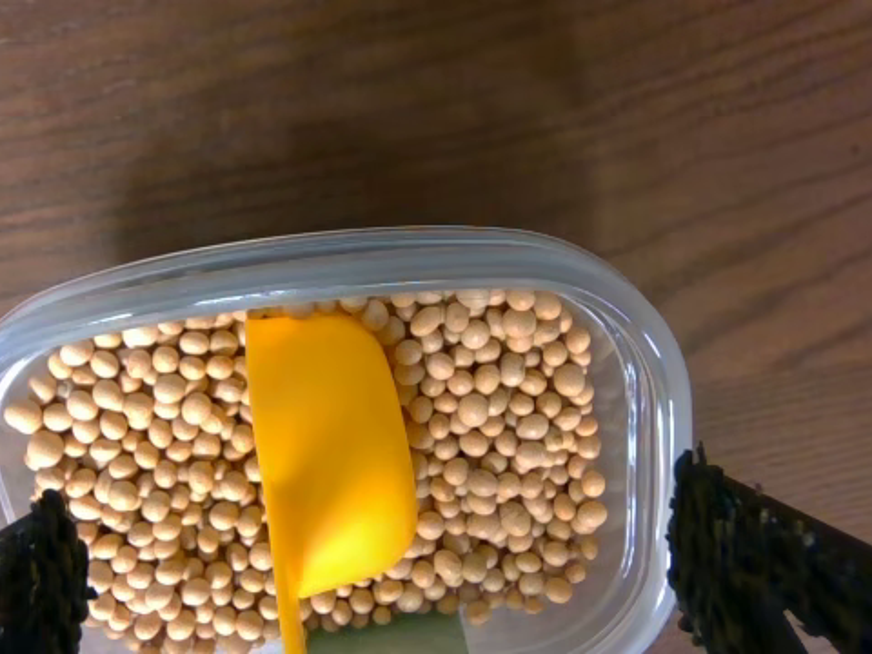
Along the gripper's pointing direction, would the scoop at (327, 411) lie beyond a 8.1 centimeters advance? Answer in JSON. Answer: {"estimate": false}
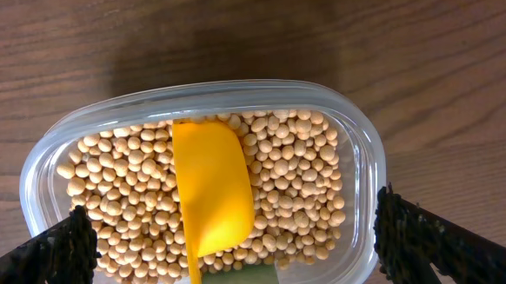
Along the gripper's pointing direction, would the yellow scoop at (211, 169) lie beyond a 8.3 centimeters advance? Answer in JSON. Answer: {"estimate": false}
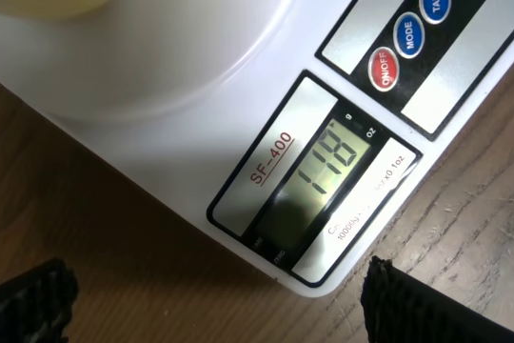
Along the gripper's pointing direction, would the scale at (278, 110) lie beyond a 9.7 centimeters advance? Answer in JSON. Answer: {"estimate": false}
